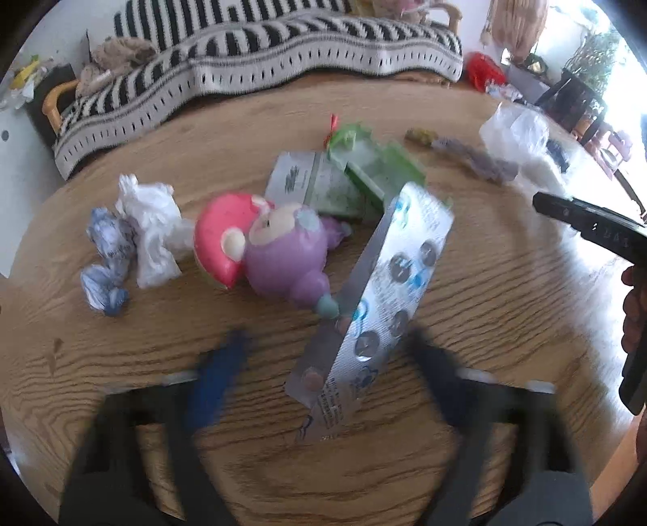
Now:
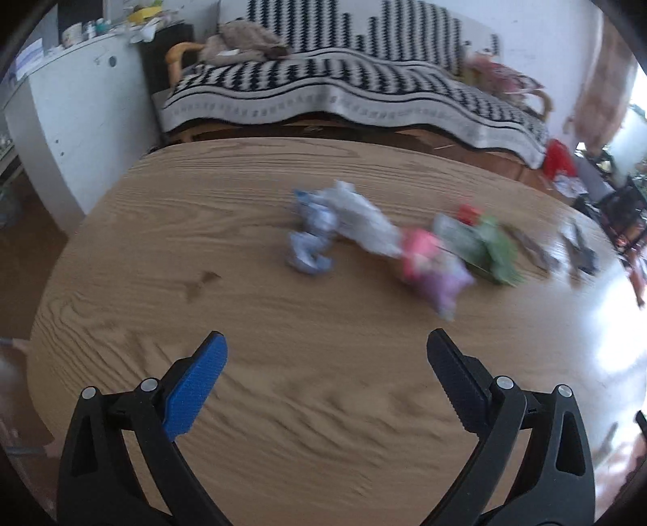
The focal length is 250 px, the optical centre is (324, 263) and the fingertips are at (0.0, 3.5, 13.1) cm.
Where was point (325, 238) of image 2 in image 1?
[112, 263]
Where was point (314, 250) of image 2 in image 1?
[107, 284]
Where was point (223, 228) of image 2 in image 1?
[62, 283]
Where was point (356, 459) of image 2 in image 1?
out of view
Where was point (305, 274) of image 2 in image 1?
[109, 316]
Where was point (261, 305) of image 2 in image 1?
[88, 368]
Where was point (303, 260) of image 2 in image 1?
[91, 304]
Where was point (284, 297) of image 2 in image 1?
[101, 354]
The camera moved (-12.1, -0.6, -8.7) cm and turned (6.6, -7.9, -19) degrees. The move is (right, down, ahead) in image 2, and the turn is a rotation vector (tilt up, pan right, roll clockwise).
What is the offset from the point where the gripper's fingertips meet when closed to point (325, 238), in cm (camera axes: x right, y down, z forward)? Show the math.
In image 1: (112, 263)
Lens distortion: too large to triangulate
Estimated depth ≈ 23.9 cm
Right of the camera = (x − centre x) × depth / focal length = (325 − 324) × 23.9 / 250 = 0.1 cm
Down from the camera = (y − centre y) × depth / focal length = (238 − 263) × 23.9 / 250 = -2.4 cm
Offset = (right, down, depth) − fingertips = (0.1, -2.4, 23.9) − (0.0, 3.5, 13.1) = (0.1, -5.9, 10.8) cm
Between the fingers? no
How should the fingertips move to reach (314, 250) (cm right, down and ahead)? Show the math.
In image 1: (107, 284)
Lens distortion: too large to triangulate
Estimated depth ≈ 22.8 cm
Right of the camera = (x − centre x) × depth / focal length = (314 − 324) × 22.8 / 250 = -0.9 cm
Down from the camera = (y − centre y) × depth / focal length = (250 − 263) × 22.8 / 250 = -1.2 cm
Offset = (right, down, depth) − fingertips = (-0.9, -1.2, 22.8) − (0.0, 3.5, 13.1) = (-0.9, -4.7, 9.7) cm
Between the fingers? no
